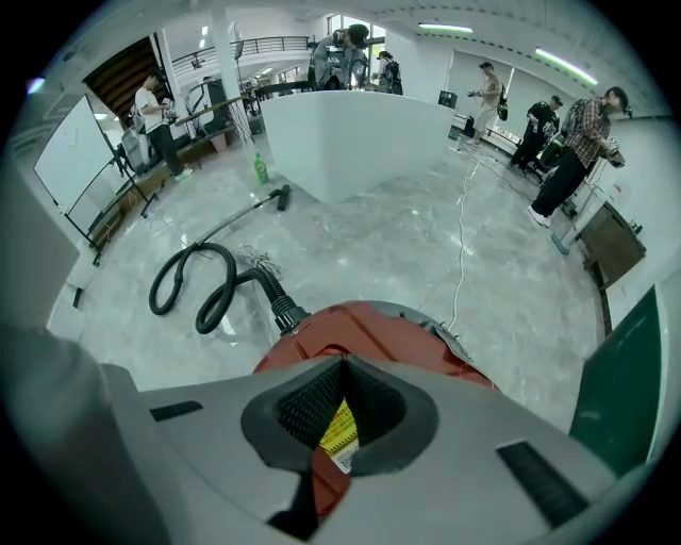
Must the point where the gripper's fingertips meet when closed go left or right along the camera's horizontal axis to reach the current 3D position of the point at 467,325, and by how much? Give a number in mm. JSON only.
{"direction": "right", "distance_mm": 501}

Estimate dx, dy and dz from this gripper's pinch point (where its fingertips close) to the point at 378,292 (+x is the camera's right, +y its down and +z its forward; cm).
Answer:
(13.9, 1.1, 51.2)

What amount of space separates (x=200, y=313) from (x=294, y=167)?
974mm

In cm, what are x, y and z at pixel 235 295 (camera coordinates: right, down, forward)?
(-46.8, 8.4, 61.3)

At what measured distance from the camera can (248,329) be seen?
1.792 ft

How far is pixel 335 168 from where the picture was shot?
71.8 cm

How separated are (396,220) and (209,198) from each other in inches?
58.68

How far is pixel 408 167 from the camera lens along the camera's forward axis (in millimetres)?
1054

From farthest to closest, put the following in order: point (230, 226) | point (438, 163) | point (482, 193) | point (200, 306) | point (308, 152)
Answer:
point (438, 163), point (482, 193), point (230, 226), point (308, 152), point (200, 306)

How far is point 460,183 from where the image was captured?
111.4 centimetres

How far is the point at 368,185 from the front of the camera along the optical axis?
949 millimetres

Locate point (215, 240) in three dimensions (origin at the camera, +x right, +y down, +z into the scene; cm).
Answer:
(-74.9, -20.8, 77.7)

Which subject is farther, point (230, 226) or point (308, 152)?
point (230, 226)

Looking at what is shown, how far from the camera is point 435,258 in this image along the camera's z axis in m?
0.699

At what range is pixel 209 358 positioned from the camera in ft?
1.571

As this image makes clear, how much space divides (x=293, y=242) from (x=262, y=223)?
0.267 meters

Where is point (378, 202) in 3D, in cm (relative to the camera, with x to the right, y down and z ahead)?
(20.2, -43.6, 90.0)

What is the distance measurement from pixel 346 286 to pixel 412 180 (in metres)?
1.019

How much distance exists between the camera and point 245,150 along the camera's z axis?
66.58 inches

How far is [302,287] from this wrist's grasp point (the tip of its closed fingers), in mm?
547

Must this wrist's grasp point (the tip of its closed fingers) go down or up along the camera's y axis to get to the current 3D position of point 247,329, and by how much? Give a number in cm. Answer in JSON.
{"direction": "down", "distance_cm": 15.3}

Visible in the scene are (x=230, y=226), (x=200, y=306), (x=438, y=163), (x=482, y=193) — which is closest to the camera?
(x=200, y=306)

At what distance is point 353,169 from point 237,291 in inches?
33.18

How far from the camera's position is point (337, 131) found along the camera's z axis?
22.30 inches

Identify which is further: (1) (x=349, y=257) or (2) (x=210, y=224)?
(2) (x=210, y=224)

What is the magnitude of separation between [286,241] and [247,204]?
52.1 centimetres

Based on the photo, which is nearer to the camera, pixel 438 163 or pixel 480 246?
pixel 480 246
